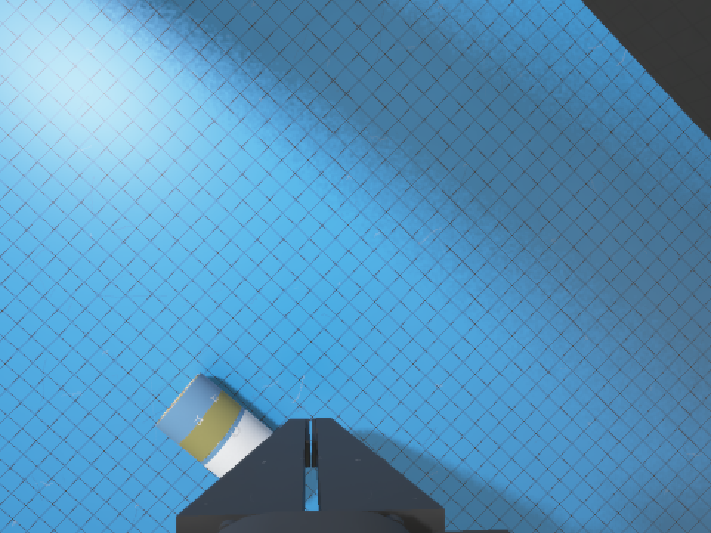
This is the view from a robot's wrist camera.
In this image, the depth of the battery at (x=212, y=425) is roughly 137 mm.
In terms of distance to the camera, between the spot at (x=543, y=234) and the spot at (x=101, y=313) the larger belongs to the spot at (x=543, y=234).
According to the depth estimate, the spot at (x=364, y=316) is 169 mm from the camera.
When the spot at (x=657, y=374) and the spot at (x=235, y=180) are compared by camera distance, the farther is the spot at (x=657, y=374).
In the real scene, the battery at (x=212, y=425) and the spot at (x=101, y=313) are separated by 73 mm, point to point.
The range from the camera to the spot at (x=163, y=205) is 151 mm.
